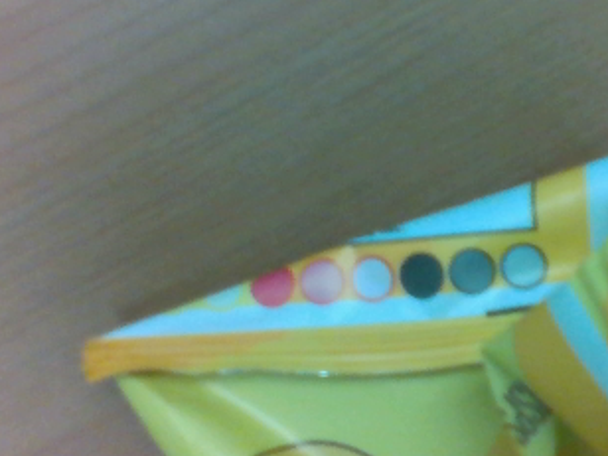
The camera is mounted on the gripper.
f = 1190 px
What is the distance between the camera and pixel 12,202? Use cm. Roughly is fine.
About 15 cm

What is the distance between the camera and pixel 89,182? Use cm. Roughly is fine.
About 15 cm

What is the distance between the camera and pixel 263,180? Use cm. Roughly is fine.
About 15 cm

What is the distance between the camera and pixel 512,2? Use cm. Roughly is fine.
About 15 cm

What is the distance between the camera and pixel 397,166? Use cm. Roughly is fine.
About 15 cm

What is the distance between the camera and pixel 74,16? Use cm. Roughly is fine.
About 15 cm

